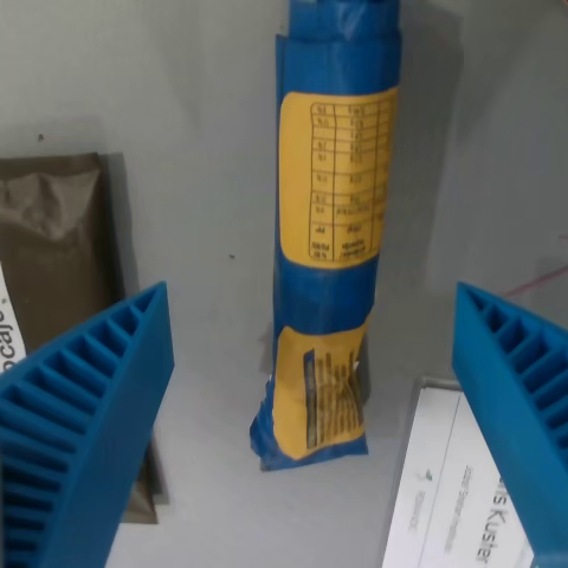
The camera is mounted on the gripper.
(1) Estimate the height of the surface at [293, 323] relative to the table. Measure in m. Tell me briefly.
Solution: The surface at [293, 323] is 0.029 m above the table.
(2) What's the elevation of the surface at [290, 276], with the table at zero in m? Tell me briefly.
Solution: Measured up from the table, the surface at [290, 276] is at 0.028 m.
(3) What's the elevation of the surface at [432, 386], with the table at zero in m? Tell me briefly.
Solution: Measured up from the table, the surface at [432, 386] is at 0.000 m.
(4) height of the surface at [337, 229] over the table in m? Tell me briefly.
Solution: Relative to the table, the height of the surface at [337, 229] is 0.035 m.
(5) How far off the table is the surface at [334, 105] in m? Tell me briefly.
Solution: Relative to the table, the height of the surface at [334, 105] is 0.035 m.
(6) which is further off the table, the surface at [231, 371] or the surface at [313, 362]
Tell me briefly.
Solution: Of the surface at [231, 371] and the surface at [313, 362], the surface at [313, 362] is higher.
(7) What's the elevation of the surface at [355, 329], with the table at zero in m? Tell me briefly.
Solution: Relative to the table, the height of the surface at [355, 329] is 0.030 m.
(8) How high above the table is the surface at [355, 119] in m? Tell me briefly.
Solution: The surface at [355, 119] is 0.035 m above the table.
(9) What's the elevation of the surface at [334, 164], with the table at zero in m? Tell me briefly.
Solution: The surface at [334, 164] is 0.034 m above the table.
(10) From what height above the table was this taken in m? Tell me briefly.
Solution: The lens's height over the table is 0.227 m.
